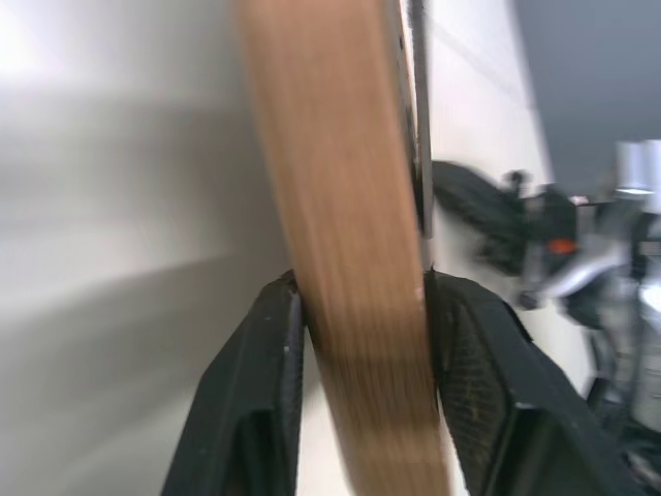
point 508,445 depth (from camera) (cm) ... 6
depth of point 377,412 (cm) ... 8
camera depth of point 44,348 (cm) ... 9
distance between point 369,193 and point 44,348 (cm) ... 8
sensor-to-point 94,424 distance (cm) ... 9
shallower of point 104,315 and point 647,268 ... point 104,315
